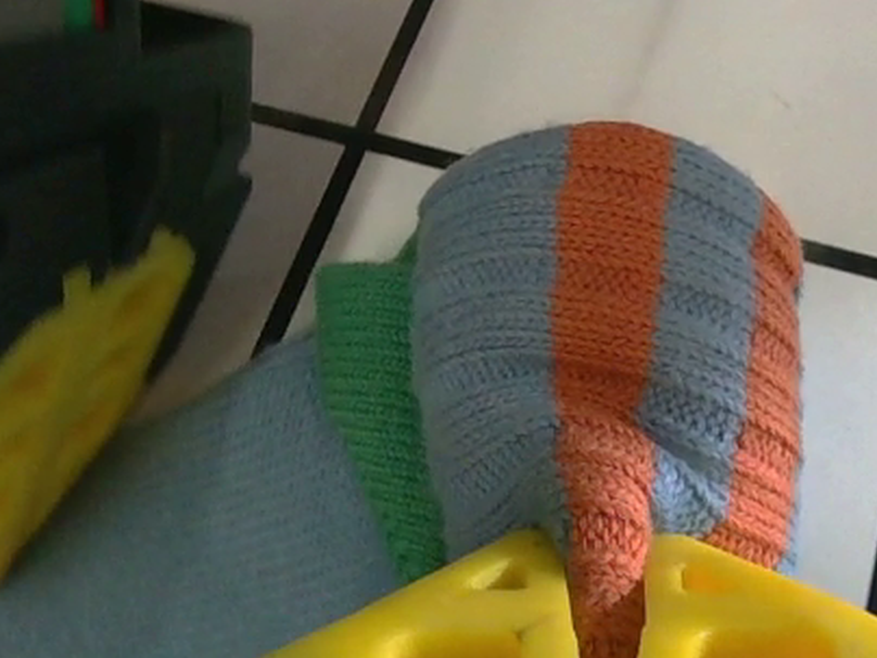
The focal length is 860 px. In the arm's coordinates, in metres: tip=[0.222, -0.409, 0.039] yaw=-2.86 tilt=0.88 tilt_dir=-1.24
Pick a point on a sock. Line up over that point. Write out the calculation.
Sock: at (608, 276)
Spot straight below the gripper: (591, 599)
Offset right in the image ≈ 0.004 m
Offset up in the image ≈ 0.030 m
Image right, in the arm's axes = (cos(yaw), sin(yaw)) = (cos(-2.86), sin(-2.86)) = (-0.961, -0.278)
Image up, in the arm's axes = (-sin(yaw), cos(yaw)) = (0.278, -0.961)
Move = offset right × image right + offset up × image up = 0.004 × (-0.961, -0.278) + 0.030 × (0.278, -0.961) = (0.004, -0.030) m
Target = tip + move = (0.222, -0.409) + (0.004, -0.030) = (0.226, -0.439) m
Length of the move = √(0.004² + (-0.030)²) = 0.030 m
Lined up already (within 0.02 m)? 0.030 ≥ 0.02, so no
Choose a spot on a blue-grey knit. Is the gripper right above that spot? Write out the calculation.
Blue-grey knit: at (218, 537)
Spot straight below the gripper: (591, 599)
Offset right in the image ≈ -0.053 m
Offset up in the image ≈ 0.007 m
Image right, in the arm's axes = (cos(yaw), sin(yaw)) = (cos(-2.86), sin(-2.86)) = (-0.961, -0.278)
Image up, in the arm's axes = (-sin(yaw), cos(yaw)) = (0.278, -0.961)
Move = offset right × image right + offset up × image up = -0.053 × (-0.961, -0.278) + 0.007 × (0.278, -0.961) = (0.053, 0.008) m
Target = tip + move = (0.222, -0.409) + (0.053, 0.008) = (0.275, -0.401) m
Length of the move = √(0.053² + 0.008²) = 0.054 m
Lined up (within 0.02 m)? 0.054 ≥ 0.02, so no
